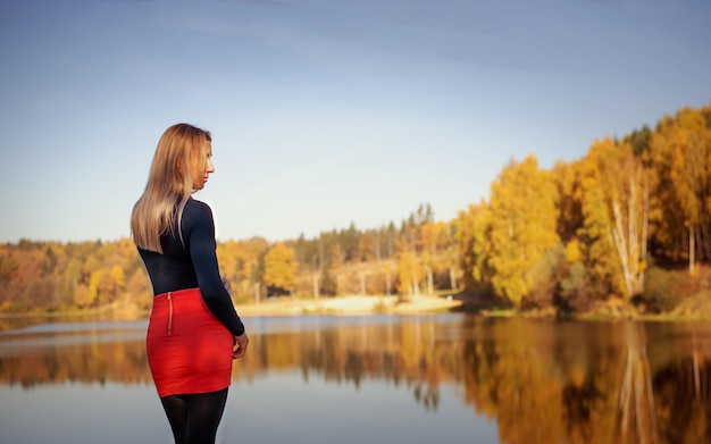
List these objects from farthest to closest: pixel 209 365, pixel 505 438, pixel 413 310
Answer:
pixel 413 310 → pixel 505 438 → pixel 209 365

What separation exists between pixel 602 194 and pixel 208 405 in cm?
3499

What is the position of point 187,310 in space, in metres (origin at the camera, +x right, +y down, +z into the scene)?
(-0.49, 0.26, 1.94)

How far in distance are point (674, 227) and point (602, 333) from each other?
48.8ft

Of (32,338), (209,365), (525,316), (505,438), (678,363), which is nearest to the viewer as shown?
(209,365)

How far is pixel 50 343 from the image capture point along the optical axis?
27422 millimetres

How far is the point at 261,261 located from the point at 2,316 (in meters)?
28.8

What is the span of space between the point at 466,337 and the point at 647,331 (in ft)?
20.1

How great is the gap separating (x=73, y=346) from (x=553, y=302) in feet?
79.8

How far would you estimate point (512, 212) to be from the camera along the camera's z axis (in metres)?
41.0

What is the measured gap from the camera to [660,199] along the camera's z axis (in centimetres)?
3394

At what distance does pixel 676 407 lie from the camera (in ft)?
30.8

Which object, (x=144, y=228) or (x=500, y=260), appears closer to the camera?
(x=144, y=228)

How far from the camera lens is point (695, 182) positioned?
31.3m

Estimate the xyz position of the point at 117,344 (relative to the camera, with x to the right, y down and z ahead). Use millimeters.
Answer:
(-9174, 4729, 25797)

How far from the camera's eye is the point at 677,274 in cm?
3127

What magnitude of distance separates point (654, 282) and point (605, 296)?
405 cm

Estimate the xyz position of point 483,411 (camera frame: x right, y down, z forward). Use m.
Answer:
(1.93, 2.86, 10.09)

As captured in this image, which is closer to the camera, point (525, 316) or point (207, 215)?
point (207, 215)

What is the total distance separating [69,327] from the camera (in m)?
42.5

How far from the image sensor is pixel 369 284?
78625 millimetres

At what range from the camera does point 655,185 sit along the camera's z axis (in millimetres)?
34281
